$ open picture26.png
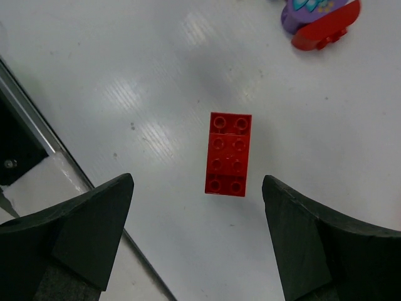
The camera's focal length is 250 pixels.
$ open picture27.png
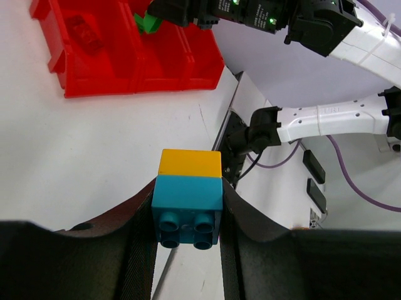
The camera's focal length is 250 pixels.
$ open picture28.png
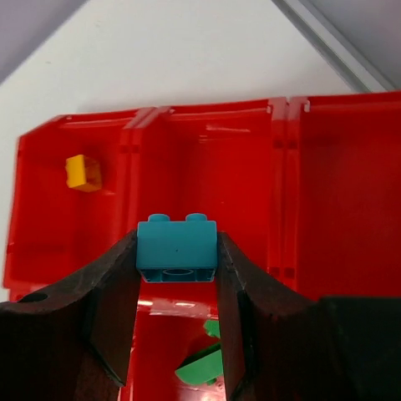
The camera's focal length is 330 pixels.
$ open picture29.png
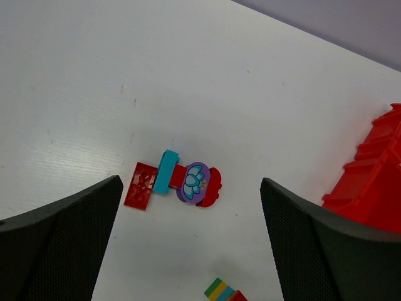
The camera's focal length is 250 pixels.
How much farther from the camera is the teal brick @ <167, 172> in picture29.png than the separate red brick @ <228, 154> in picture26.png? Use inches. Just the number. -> 7
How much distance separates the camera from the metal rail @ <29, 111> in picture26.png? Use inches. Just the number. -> 12
